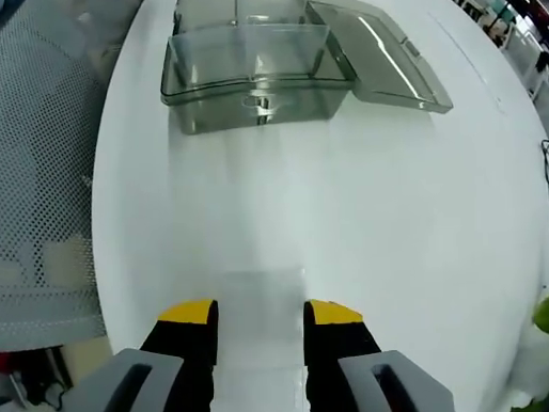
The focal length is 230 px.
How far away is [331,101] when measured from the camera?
131mm

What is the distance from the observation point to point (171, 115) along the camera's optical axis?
0.15 m

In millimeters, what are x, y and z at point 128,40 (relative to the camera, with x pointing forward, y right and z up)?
(169, -168, 195)

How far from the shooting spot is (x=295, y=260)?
0.437ft

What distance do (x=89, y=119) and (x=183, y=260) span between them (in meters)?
0.20

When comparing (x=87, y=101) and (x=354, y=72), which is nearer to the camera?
(x=354, y=72)

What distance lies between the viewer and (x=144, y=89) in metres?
0.15

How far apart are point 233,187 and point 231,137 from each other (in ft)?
0.12

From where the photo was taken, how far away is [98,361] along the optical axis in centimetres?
10.0

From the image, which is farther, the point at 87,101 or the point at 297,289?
the point at 87,101

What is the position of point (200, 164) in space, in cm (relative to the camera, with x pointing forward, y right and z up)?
(14.2, -4.9, 2.7)

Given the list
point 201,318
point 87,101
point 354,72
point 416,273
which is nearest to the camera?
point 201,318

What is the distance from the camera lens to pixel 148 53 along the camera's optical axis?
163 mm

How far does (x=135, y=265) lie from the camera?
12.2 cm

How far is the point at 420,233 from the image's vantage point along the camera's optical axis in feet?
0.48

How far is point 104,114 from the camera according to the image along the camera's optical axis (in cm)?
14.4

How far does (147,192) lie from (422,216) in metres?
0.20

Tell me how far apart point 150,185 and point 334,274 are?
13.4 cm

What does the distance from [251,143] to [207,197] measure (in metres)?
0.05

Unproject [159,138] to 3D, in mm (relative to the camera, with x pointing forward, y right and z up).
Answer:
(143, -83, 49)

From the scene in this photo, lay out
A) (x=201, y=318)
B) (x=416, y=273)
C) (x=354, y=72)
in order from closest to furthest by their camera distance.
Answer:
1. (x=201, y=318)
2. (x=354, y=72)
3. (x=416, y=273)

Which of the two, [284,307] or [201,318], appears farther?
[284,307]

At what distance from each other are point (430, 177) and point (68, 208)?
0.31m
